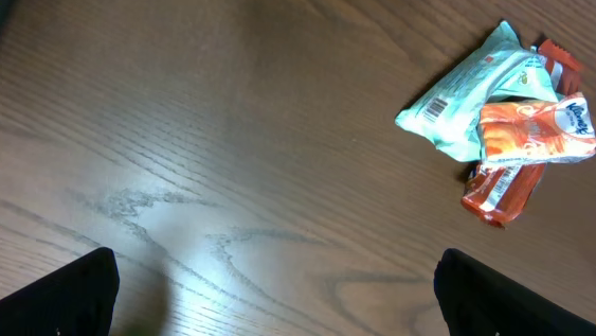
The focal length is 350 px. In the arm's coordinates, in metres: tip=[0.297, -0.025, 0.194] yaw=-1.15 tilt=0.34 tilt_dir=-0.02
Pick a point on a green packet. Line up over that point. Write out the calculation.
Green packet: pixel (502, 72)
Where the gripper would land: (239, 148)
Gap right in the image ≈ 0.198 m
Gap up in the image ≈ 0.066 m
Image right, in the arm's axes = (cos(yaw), sin(yaw)) = (cos(-1.15), sin(-1.15)) = (0.408, -0.913)
Image up, in the arm's axes = (-sin(yaw), cos(yaw)) = (0.913, 0.408)
Move = gap right × image right + gap up × image up = 0.198 × (0.408, -0.913) + 0.066 × (0.913, 0.408) = (0.141, -0.154) m
Goal = tip + move = (0.297, -0.025) + (0.141, -0.154) = (0.438, -0.179) m
Length of the move = √(0.141² + (-0.154)²) = 0.209 m
Lined up to begin with (within 0.02 m)? 0.209 ≥ 0.02, so no
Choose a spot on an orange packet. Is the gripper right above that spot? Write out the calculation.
Orange packet: pixel (498, 193)
Where the gripper would land: (239, 148)
Gap right in the image ≈ 0.222 m
Gap up in the image ≈ -0.036 m
Image right, in the arm's axes = (cos(yaw), sin(yaw)) = (cos(-1.15), sin(-1.15)) = (0.408, -0.913)
Image up, in the arm's axes = (-sin(yaw), cos(yaw)) = (0.913, 0.408)
Move = gap right × image right + gap up × image up = 0.222 × (0.408, -0.913) + (-0.036) × (0.913, 0.408) = (0.058, -0.217) m
Goal = tip + move = (0.297, -0.025) + (0.058, -0.217) = (0.355, -0.242) m
Length of the move = √(0.058² + (-0.217)²) = 0.225 m
Lined up (within 0.02 m)? 0.225 ≥ 0.02, so no
